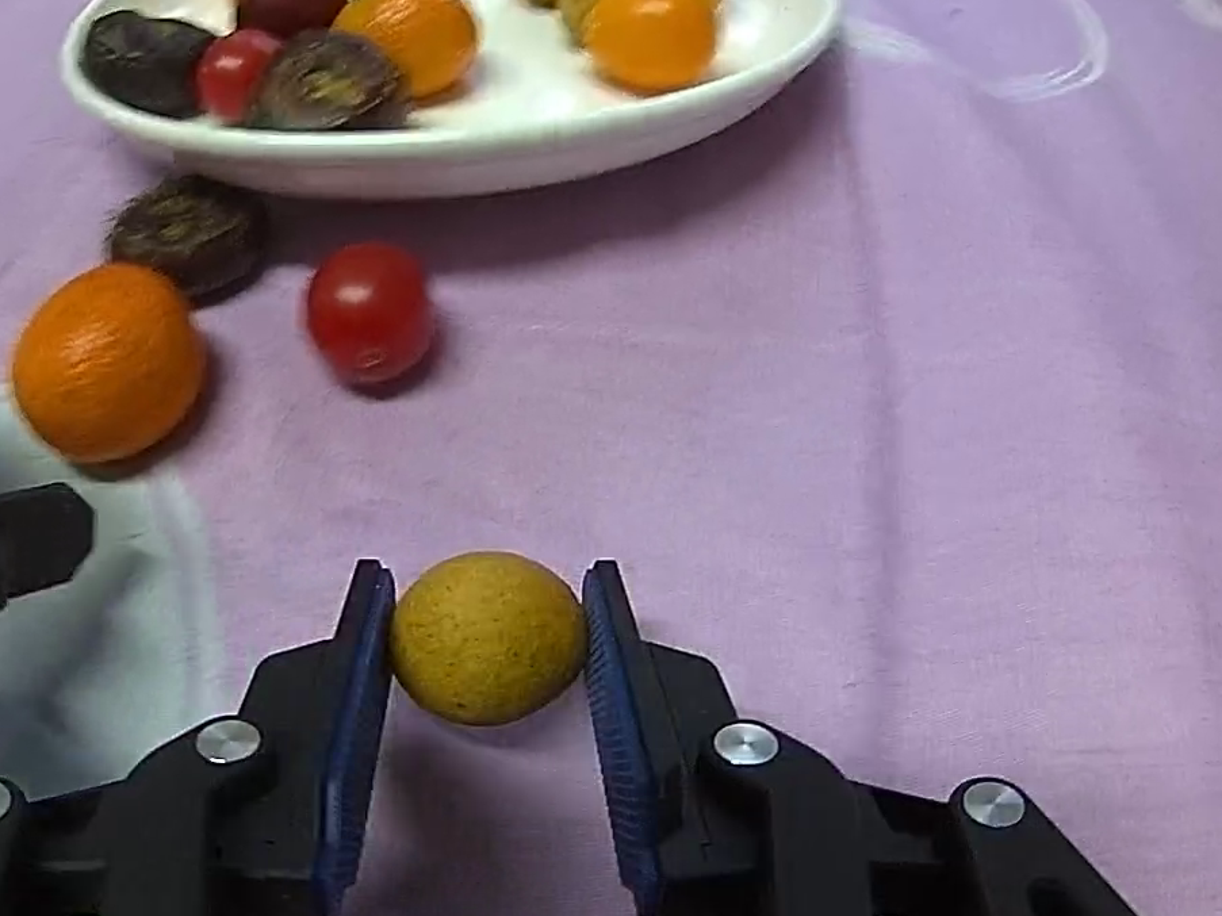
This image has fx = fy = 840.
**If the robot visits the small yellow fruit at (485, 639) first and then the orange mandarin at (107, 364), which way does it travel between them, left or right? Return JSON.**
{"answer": "left"}

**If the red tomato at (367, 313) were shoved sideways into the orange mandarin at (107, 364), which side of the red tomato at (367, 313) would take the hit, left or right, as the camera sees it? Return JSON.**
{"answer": "left"}

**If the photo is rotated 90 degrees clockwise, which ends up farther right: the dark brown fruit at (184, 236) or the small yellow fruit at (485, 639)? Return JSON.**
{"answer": "the dark brown fruit"}

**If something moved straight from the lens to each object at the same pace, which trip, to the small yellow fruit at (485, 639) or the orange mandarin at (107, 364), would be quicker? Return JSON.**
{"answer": "the small yellow fruit"}

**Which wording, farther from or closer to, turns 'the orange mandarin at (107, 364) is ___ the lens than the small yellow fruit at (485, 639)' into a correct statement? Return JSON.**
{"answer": "farther from"}

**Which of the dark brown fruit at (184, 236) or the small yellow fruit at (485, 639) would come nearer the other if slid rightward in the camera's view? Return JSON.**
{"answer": "the dark brown fruit"}

